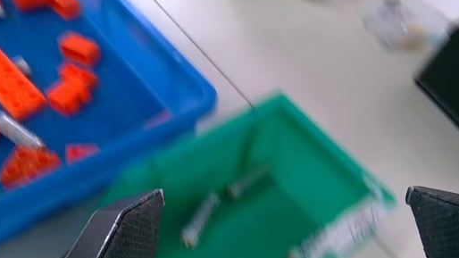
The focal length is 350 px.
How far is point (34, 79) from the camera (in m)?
0.311
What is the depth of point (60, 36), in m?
0.346
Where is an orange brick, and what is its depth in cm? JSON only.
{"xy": [80, 49], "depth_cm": 32.5}
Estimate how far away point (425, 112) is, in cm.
42.0
